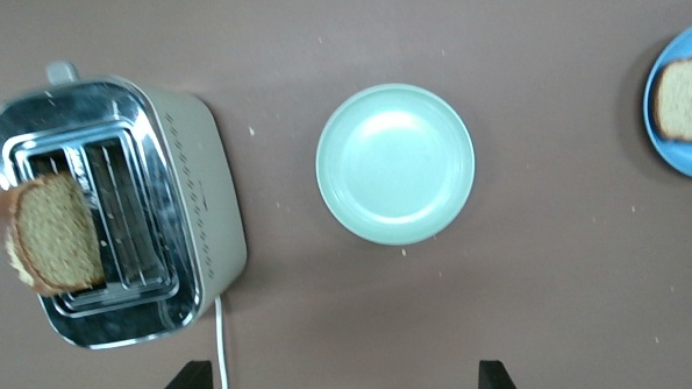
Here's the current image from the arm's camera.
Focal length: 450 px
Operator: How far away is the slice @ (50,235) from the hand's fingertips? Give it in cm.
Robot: 35.5
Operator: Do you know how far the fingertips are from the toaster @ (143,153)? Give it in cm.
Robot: 32.5
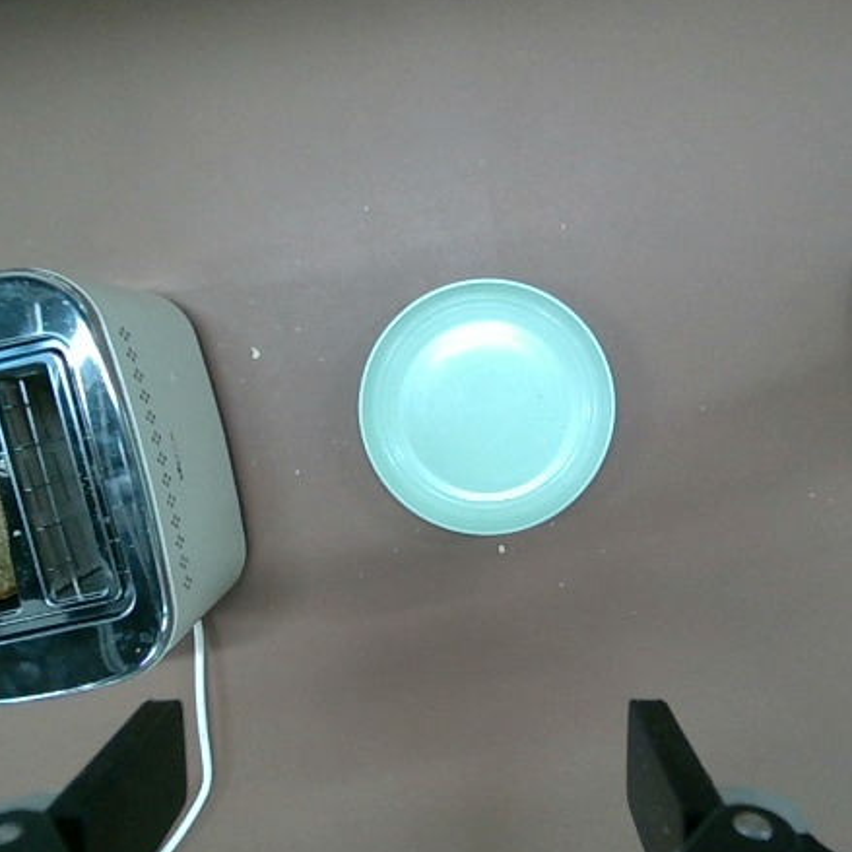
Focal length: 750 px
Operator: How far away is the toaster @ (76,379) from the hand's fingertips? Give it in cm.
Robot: 34.0
